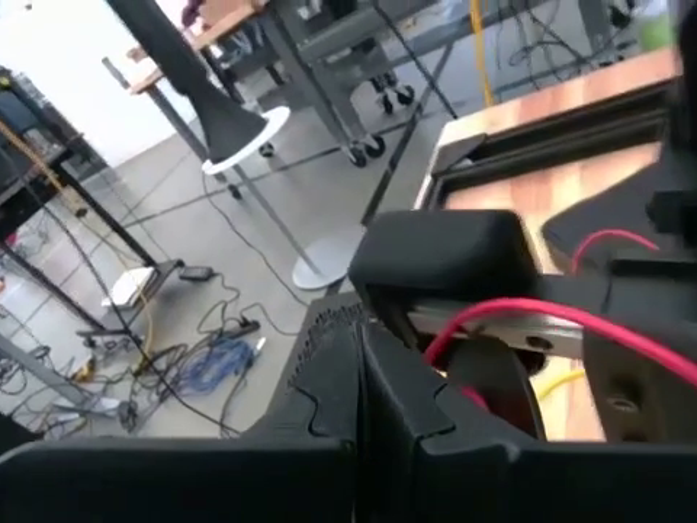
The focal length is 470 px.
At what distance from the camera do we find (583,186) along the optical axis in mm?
450

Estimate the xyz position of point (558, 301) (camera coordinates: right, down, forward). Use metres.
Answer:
(0.048, 0.009, 0.111)

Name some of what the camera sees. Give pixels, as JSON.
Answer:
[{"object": "red cord", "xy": [529, 308]}]

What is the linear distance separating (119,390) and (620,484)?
2485mm

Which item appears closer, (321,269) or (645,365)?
(645,365)

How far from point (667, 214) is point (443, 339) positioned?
0.178ft

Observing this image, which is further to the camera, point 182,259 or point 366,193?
point 182,259

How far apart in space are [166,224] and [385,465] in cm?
385.8

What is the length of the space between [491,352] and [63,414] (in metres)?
2.559

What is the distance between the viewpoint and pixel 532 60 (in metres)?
2.254

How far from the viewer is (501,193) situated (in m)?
0.504

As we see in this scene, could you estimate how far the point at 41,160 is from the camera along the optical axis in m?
2.048

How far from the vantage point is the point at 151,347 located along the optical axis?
2306mm

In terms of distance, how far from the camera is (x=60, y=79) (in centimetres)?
493.3

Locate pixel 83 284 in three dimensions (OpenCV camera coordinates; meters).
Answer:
(-1.893, 0.160, 3.206)

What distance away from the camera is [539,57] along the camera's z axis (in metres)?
2.241

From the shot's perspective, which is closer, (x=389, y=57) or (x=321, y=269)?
(x=321, y=269)

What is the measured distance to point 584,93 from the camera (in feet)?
1.828
